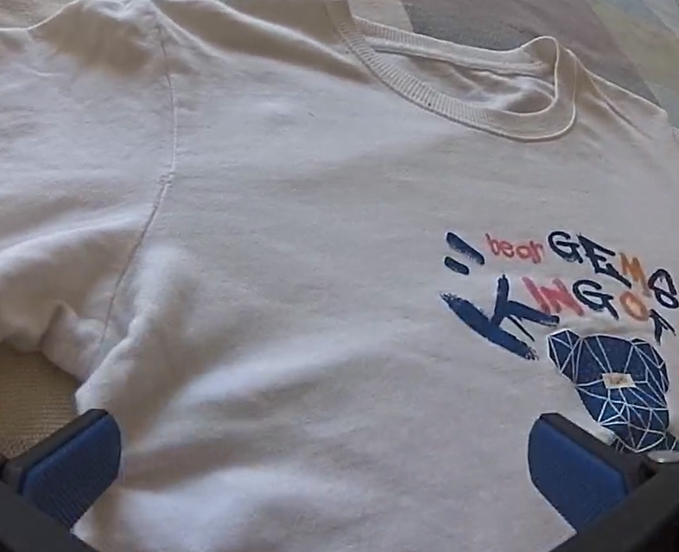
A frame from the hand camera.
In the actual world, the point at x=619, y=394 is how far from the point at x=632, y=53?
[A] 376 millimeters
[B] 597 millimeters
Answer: [A] 376 millimeters
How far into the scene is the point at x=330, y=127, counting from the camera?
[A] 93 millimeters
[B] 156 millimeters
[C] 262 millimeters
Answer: [C] 262 millimeters
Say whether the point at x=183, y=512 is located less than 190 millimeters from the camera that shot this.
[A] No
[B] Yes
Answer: [B] Yes
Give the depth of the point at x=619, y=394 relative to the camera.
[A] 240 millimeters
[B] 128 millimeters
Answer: [A] 240 millimeters
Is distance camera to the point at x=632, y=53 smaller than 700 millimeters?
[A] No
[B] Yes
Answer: [B] Yes
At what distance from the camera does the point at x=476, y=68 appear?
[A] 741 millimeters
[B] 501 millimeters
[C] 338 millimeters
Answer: [C] 338 millimeters
